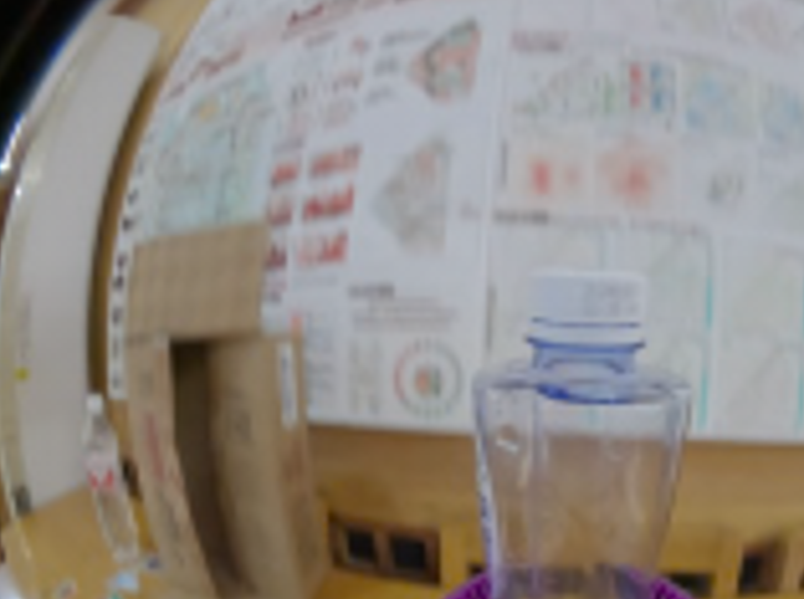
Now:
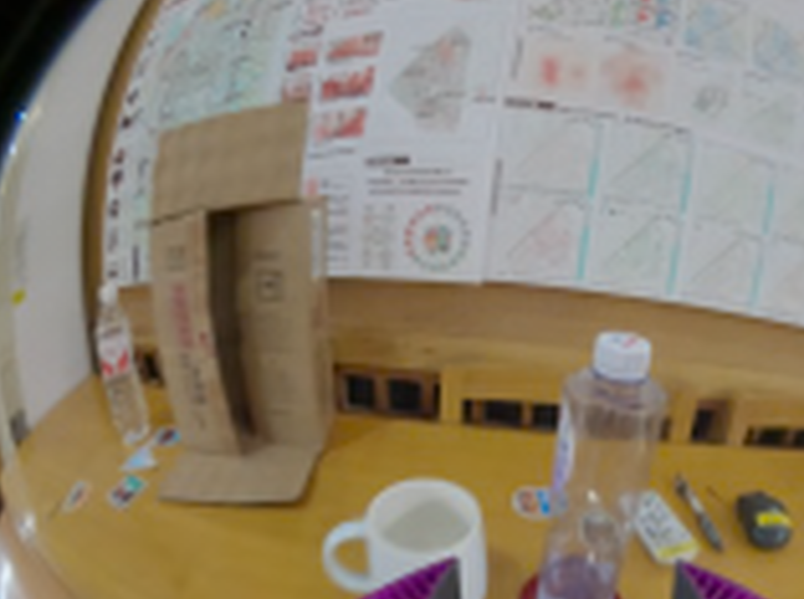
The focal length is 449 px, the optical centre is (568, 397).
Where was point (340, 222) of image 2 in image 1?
[326, 360]
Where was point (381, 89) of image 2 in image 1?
[362, 209]
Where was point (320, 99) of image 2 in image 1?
[302, 220]
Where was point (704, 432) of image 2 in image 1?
[753, 582]
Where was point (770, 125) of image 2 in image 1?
[794, 208]
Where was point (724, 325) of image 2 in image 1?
[769, 456]
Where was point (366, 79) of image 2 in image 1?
[346, 197]
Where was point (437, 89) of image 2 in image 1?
[420, 206]
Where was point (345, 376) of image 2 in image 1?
[342, 527]
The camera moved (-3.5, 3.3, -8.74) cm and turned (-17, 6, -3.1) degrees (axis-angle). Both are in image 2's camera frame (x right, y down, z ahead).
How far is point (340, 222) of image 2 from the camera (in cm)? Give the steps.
Match in image 1: (326, 360)
Lens distortion: too large to triangulate
Depth ≈ 51.1 cm
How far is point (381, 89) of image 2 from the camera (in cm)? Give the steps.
Match in image 1: (362, 209)
Lens distortion: too large to triangulate
Depth ≈ 44.0 cm
